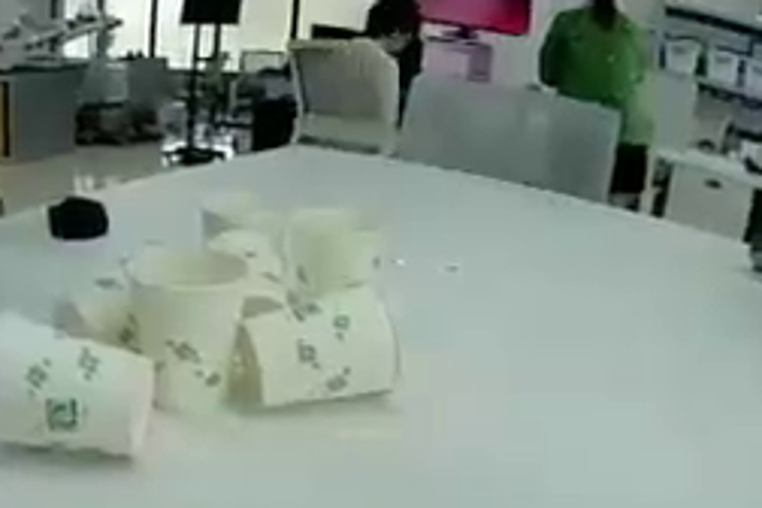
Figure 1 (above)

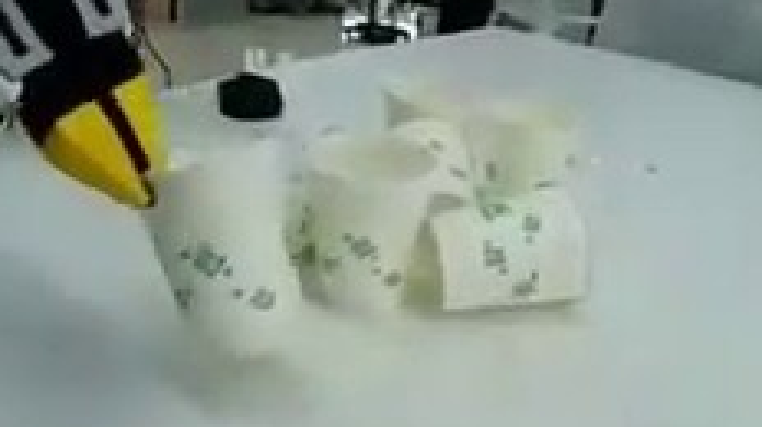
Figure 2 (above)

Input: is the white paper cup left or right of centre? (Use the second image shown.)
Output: Right
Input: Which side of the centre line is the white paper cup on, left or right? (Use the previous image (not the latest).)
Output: Left
